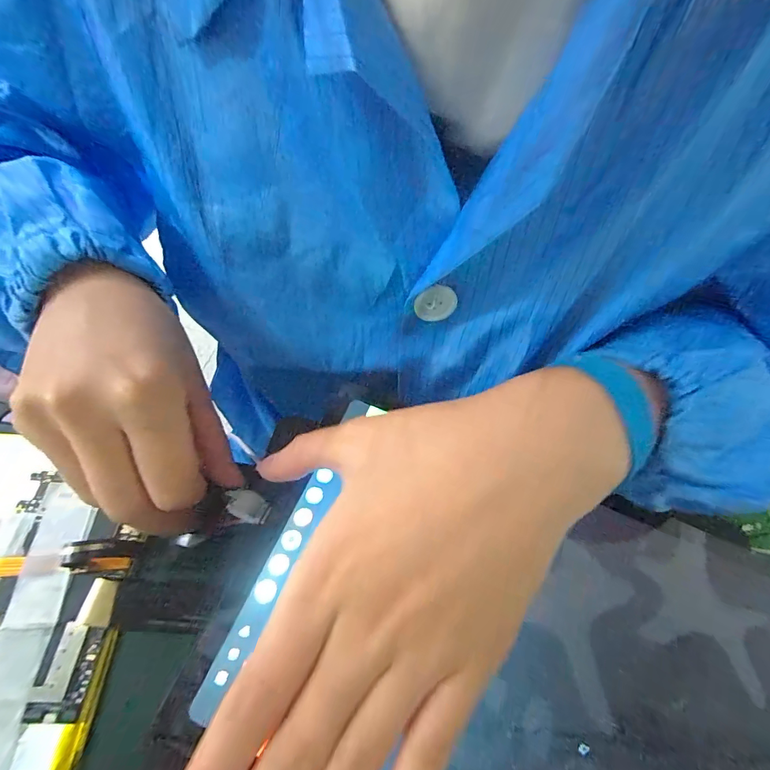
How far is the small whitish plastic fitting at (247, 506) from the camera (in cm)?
16.7
